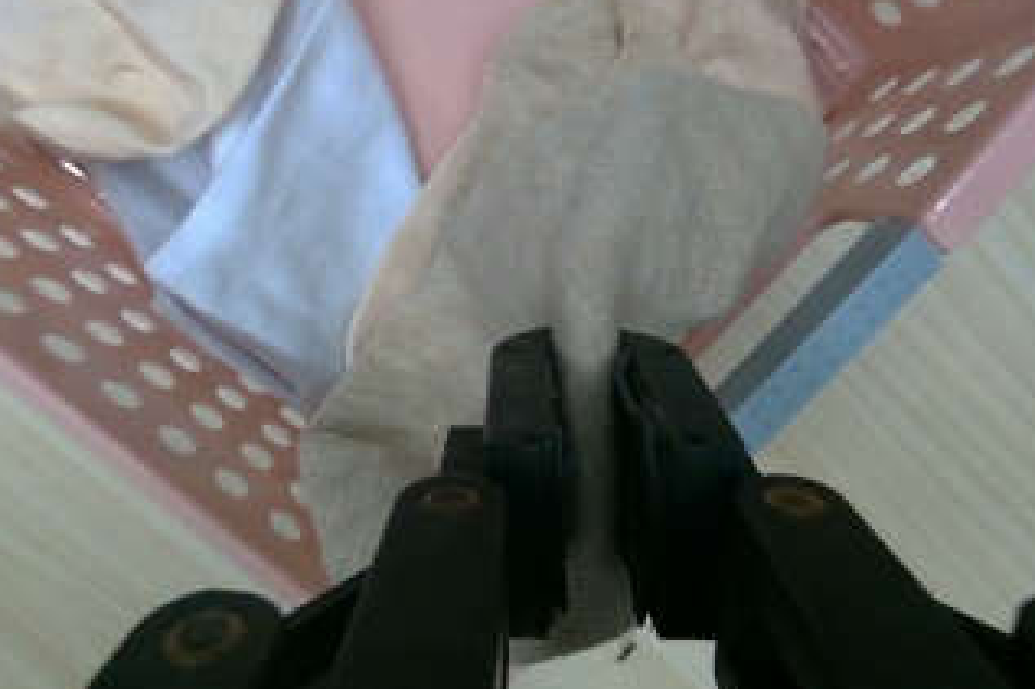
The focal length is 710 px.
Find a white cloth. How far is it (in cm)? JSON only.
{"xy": [259, 217], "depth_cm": 18.1}
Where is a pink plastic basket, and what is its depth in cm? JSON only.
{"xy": [971, 44], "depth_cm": 16.9}
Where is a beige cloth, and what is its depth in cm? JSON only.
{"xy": [115, 37], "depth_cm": 17.8}
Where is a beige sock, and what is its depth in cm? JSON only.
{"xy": [625, 197], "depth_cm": 12.9}
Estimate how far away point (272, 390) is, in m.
0.20
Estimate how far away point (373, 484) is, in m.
0.15
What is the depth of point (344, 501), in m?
0.15
